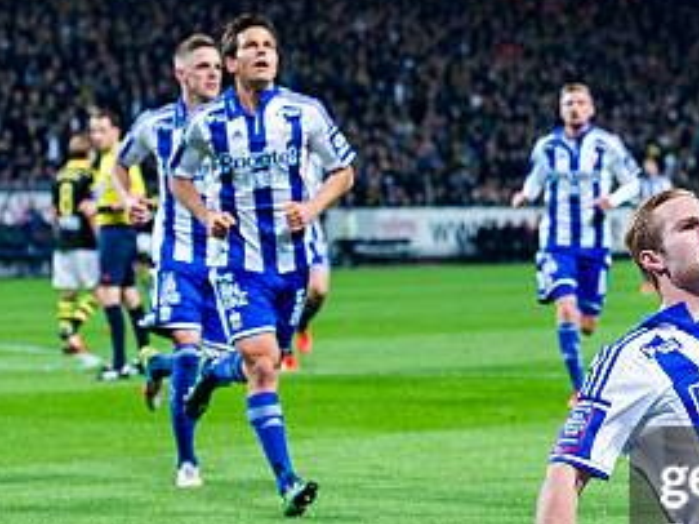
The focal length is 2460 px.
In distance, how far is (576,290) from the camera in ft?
66.7

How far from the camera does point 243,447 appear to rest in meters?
15.5

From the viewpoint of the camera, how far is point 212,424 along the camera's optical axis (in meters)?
17.3

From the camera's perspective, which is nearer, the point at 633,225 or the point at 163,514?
the point at 633,225

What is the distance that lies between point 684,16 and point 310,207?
60259 millimetres

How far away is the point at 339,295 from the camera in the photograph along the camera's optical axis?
38037 mm

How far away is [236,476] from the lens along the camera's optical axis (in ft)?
45.2

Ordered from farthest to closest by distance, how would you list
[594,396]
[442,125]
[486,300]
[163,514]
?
1. [442,125]
2. [486,300]
3. [163,514]
4. [594,396]

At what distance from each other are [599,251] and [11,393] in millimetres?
4941

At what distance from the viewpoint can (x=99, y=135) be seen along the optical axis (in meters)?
21.2

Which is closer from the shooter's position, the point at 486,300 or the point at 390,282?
the point at 486,300

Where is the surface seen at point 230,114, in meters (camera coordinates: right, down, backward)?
(-0.62, -0.76, -12.89)

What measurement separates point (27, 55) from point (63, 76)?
0.93 meters

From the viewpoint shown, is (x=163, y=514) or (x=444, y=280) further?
(x=444, y=280)

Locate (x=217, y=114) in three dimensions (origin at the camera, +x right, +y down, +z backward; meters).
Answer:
(-0.68, -0.76, -12.91)

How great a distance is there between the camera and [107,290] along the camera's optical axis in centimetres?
2173

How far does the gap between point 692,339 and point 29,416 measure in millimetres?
11671

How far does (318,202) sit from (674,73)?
185 ft

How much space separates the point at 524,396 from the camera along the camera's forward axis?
18.8m

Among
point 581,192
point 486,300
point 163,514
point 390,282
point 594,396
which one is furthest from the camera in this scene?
point 390,282

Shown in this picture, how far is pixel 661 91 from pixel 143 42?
1654 cm

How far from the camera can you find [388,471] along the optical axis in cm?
1373

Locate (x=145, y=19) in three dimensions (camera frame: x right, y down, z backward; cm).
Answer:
(-476, -567, -5818)
